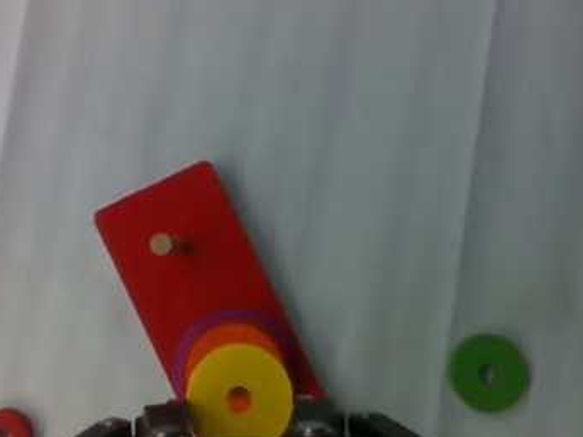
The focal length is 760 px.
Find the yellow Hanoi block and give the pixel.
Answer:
(239,387)

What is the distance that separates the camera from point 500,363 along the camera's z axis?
353 millimetres

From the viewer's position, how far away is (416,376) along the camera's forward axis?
1.164 ft

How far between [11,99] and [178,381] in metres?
0.15

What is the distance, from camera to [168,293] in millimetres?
336

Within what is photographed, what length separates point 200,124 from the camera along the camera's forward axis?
35.5 centimetres

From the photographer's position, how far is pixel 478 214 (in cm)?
36.1

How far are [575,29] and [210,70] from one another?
0.17m

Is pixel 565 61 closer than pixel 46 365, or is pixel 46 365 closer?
pixel 46 365

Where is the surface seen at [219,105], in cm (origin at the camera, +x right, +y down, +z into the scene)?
(-3.4, -5.3, 35.6)

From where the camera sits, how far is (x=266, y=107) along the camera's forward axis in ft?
1.17

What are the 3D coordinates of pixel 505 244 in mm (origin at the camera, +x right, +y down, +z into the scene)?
(99, 12, 361)

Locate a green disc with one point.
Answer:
(485, 373)

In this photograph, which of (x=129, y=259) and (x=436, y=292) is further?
(x=436, y=292)

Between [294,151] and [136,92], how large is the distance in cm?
7.9

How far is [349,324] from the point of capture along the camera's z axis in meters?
0.35

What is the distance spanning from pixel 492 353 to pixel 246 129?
15.1cm

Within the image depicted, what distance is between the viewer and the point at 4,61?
0.35 metres
